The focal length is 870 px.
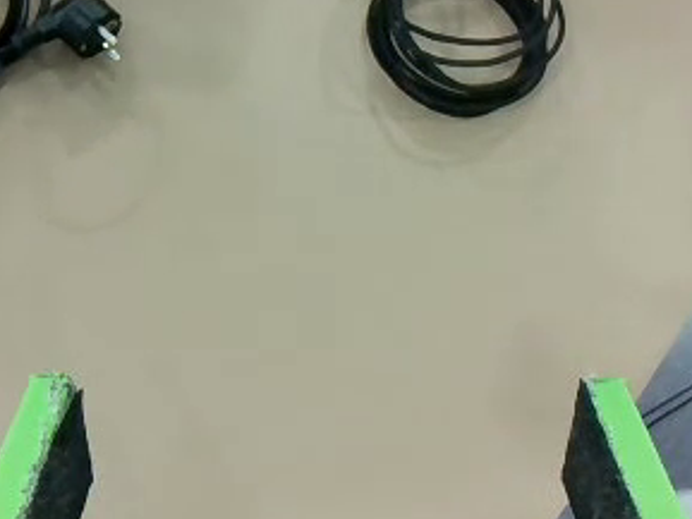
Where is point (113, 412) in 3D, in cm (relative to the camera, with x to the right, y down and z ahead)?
(-13.6, 9.3, 50.2)

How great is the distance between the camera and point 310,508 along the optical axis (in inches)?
19.87

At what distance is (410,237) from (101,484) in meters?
0.240

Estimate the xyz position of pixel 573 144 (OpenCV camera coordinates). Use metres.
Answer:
(0.152, -0.074, 0.566)

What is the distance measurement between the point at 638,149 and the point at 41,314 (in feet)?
1.322

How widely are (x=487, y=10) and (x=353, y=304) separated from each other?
0.223 meters

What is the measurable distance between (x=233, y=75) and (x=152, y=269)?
0.444 feet

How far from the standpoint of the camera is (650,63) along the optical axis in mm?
585

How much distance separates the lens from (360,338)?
0.527 meters

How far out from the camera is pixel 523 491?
52.0cm

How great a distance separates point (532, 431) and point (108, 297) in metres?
0.271

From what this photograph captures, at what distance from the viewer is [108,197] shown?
525 mm

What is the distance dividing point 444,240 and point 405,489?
6.10 inches

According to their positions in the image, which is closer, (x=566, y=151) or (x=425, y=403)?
(x=425, y=403)

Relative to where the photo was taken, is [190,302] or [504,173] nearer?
[190,302]

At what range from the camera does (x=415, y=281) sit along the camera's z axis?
0.537 meters

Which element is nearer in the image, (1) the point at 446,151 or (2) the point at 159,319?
(2) the point at 159,319

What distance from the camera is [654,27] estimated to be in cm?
59.1

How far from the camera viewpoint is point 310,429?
0.514 m

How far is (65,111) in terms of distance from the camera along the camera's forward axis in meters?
0.532

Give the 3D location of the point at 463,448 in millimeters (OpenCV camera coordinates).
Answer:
(71, 115, 521)
